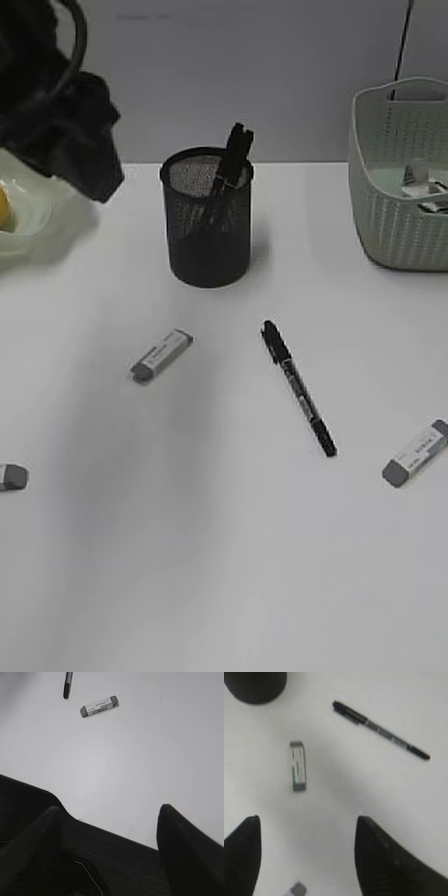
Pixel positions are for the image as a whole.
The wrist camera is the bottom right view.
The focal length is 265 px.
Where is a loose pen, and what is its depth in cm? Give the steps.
Pixel: (380, 730)
Endpoints: (332, 704), (428, 759)
Size in the image = √((428 - 332)² + (759 - 704)²) = 111 px
Actual size ≈ 13.6 cm
Depth = focal length × actual size / size in the image = 265 × 13.6 / 111 = 32.5 cm
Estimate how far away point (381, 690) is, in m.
0.344
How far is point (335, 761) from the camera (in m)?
0.330
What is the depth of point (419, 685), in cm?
34.4
